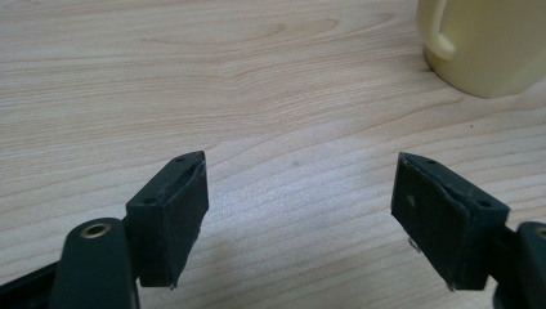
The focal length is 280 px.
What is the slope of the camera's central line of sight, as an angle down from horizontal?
approx. 57 deg
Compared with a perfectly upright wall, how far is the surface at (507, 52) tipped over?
approx. 5 deg
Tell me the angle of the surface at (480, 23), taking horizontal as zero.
approx. 84 deg
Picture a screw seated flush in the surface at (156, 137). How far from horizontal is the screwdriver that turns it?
approx. 90 deg
